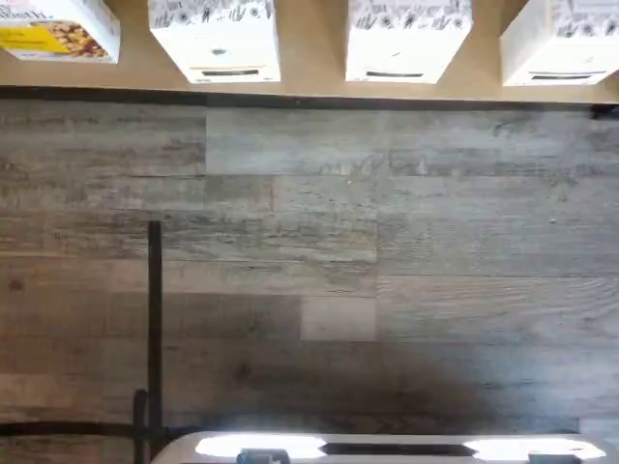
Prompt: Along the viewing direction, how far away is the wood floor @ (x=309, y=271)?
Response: 83.4cm

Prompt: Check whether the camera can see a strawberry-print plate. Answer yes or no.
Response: No

